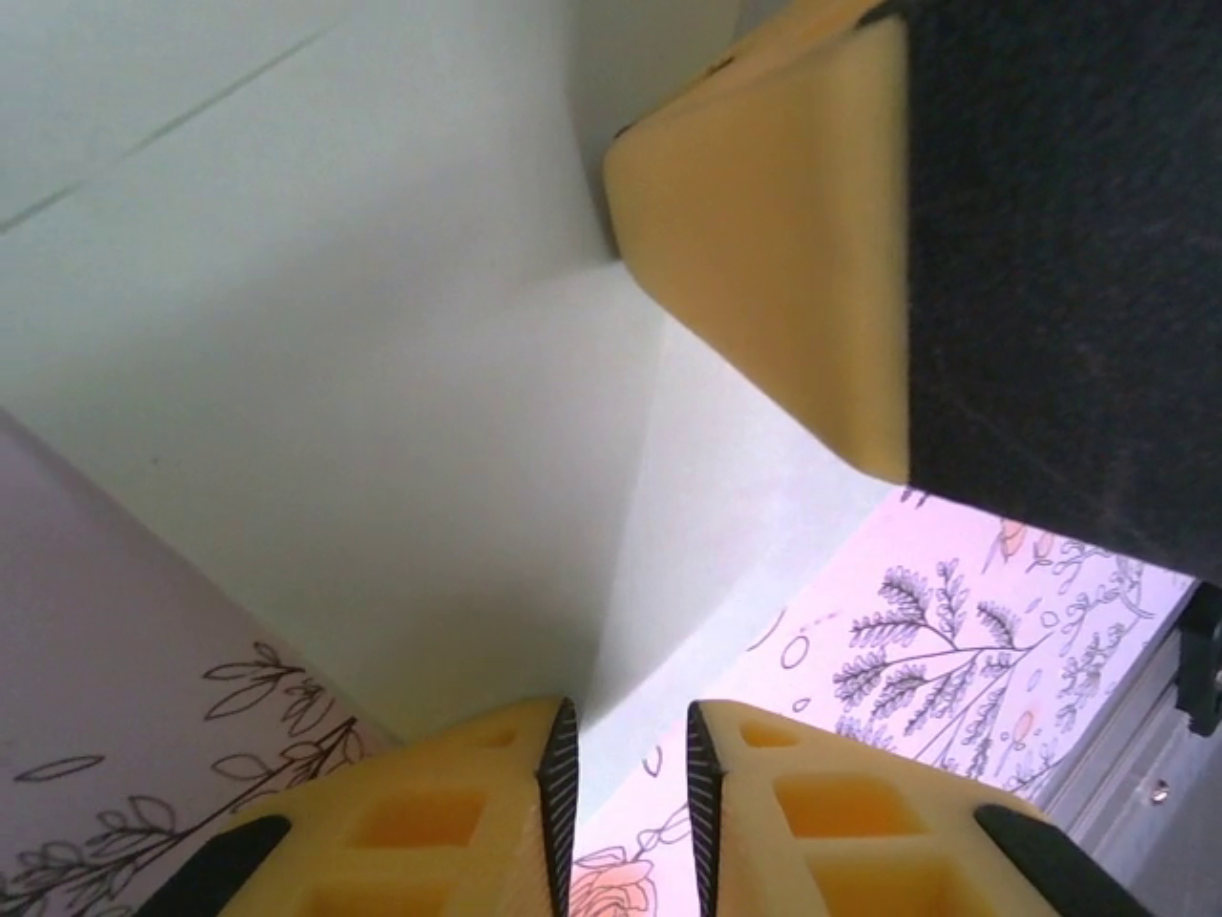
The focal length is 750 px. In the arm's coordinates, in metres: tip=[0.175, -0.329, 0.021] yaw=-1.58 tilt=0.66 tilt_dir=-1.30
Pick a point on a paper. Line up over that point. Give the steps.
Paper: at (346, 383)
Going straight down, the gripper lands at: (595, 702)
Offset right in the image ≈ -0.028 m
Offset up in the image ≈ 0.047 m
Image right, in the arm's axes = (cos(yaw), sin(yaw)) = (cos(-1.58), sin(-1.58)) = (-0.009, -1.000)
Image up, in the arm's axes = (-sin(yaw), cos(yaw)) = (1.000, -0.009)
Move = offset right × image right + offset up × image up = -0.028 × (-0.009, -1.000) + 0.047 × (1.000, -0.009) = (0.047, 0.028) m
New position = tip + move = (0.175, -0.329) + (0.047, 0.028) = (0.222, -0.301) m
Length of the move = √(0.047² + 0.028²) = 0.055 m
Lined up before moving (within 0.02 m)? 0.055 ≥ 0.02, so no
